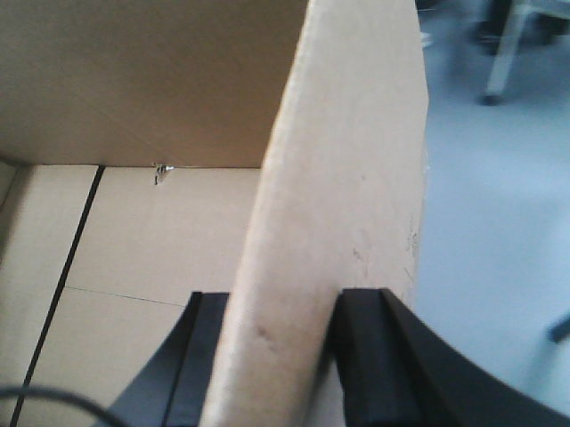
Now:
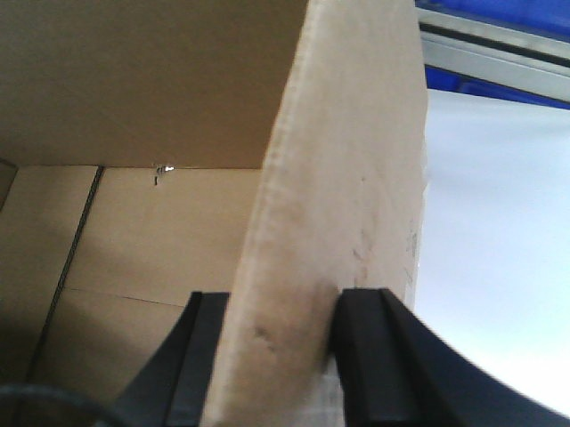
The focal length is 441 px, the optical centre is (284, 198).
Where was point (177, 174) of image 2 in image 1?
[177, 174]
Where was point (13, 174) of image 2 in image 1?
[16, 175]
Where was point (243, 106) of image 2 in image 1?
[245, 107]
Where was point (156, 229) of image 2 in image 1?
[158, 230]
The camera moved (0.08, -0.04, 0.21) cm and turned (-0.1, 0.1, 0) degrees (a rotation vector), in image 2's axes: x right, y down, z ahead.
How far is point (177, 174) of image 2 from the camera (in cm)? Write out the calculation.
In image 1: (177, 174)
Lens distortion: small
Corrected for the turn = (177, 174) rotated by (0.1, -0.1, 0) degrees = (176, 173)
Disparity in x = 176 - 177 = -1 px, too small to triangulate
Depth by eye ≈ 39.5 cm
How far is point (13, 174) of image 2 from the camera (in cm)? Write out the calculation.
In image 1: (16, 175)
Lens distortion: small
Corrected for the turn = (16, 175) rotated by (0.1, -0.1, 0) degrees = (15, 174)
Disparity in x = 15 - 13 = 2 px, too small to triangulate
Depth by eye ≈ 46.0 cm
